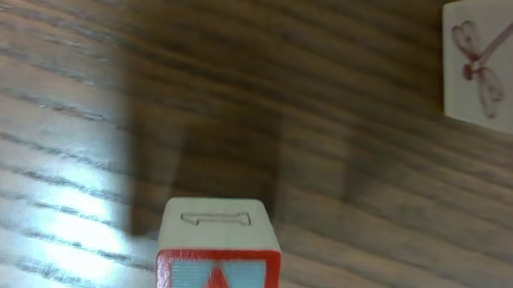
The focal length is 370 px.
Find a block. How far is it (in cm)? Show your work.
Pixel: (220, 253)
Edges: (157, 273), (279, 273)
Apparent size = 279 − 157 = 122 px
True size ≈ 2.9 cm
Distance from the camera = focal length × true size ÷ apparent size = 370 × 2.9 ÷ 122 = 8.8 cm
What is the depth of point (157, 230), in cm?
11.7
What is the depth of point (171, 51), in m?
0.10
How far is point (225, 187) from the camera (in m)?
0.11
